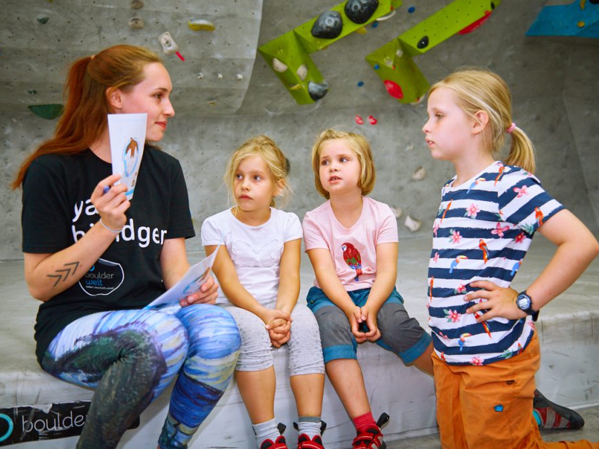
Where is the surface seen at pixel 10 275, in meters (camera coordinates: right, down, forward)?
(-1.55, 0.27, 3.20)

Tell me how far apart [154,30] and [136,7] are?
0.16m

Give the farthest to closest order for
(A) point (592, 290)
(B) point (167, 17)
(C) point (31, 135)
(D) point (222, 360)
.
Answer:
(C) point (31, 135) → (B) point (167, 17) → (A) point (592, 290) → (D) point (222, 360)

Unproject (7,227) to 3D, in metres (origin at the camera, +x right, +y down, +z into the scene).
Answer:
(-1.87, 0.02, 3.84)

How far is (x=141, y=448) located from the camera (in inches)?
61.0

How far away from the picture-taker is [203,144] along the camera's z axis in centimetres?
422

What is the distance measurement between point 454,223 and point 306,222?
560 millimetres

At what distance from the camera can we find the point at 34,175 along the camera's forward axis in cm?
136

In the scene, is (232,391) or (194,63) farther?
(194,63)

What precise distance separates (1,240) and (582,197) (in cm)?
454

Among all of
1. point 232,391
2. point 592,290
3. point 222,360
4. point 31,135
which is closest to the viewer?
point 222,360

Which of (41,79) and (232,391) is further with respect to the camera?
(41,79)

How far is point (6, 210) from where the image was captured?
3827 mm

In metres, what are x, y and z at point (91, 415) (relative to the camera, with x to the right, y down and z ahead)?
(-0.44, 0.40, 1.26)

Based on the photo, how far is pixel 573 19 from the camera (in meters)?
4.15

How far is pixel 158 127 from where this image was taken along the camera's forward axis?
1491 mm

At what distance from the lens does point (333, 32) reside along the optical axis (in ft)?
12.3

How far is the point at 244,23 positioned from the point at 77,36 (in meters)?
0.89

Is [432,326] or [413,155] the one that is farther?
[413,155]

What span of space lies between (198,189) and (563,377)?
2.89 metres

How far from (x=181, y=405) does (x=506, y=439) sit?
0.77m

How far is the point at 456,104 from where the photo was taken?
151 centimetres

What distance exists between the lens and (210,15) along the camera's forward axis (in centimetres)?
326
